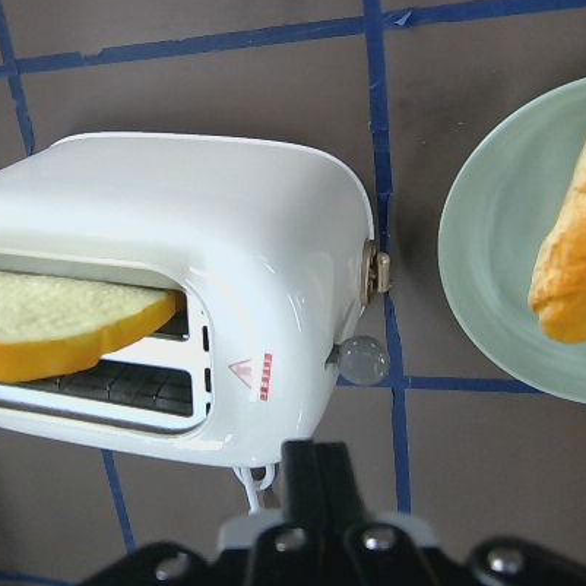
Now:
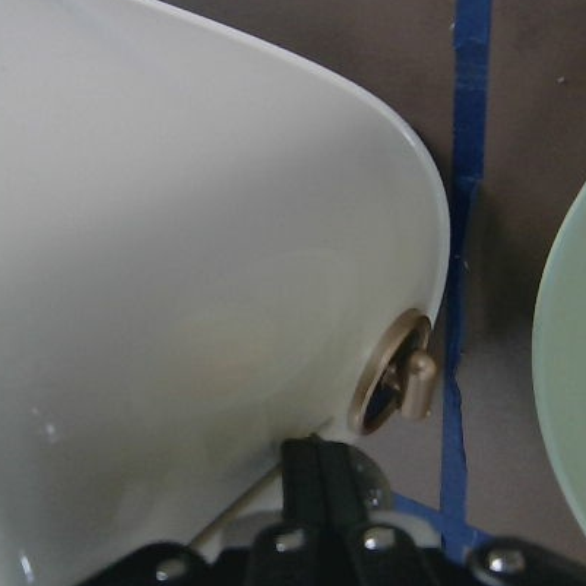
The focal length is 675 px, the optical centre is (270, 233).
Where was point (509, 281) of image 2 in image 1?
[411, 239]
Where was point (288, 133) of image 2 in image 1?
[323, 185]
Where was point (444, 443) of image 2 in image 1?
[387, 335]
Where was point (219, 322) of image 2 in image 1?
[341, 268]
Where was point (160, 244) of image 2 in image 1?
[317, 239]
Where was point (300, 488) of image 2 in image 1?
on the gripper
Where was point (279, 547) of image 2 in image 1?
on the gripper
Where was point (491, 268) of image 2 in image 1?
[401, 235]
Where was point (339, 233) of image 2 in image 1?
[357, 226]
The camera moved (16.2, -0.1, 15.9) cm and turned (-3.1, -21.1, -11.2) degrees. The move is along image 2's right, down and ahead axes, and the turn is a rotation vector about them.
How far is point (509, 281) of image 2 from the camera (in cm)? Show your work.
In image 1: (411, 239)
Lens distortion: small
Corrected for the turn = (411, 239) rotated by (3.1, 21.1, 11.2) degrees = (704, 259)
Shift in x = 704 - 509 = 195 px
Pixels from centre = 704 - 270 = 434 px
Depth = (focal length * move right - pixels from centre * move ahead) / shift = (675 * 16.2 - 434 * 15.9) / 195 = (10935 - 6900.6) / 195 = 4034.4 / 195 = 20.7 cm
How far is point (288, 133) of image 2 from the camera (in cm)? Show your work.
In image 1: (323, 185)
Lens distortion: small
Corrected for the turn = (323, 185) rotated by (3.1, 21.1, 11.2) degrees = (606, 180)
Shift in x = 606 - 288 = 318 px
Pixels from centre = 606 - 270 = 336 px
Depth = (focal length * move right - pixels from centre * move ahead) / shift = (675 * 16.2 - 336 * 15.9) / 318 = (10935 - 5342.4) / 318 = 5592.6 / 318 = 17.6 cm
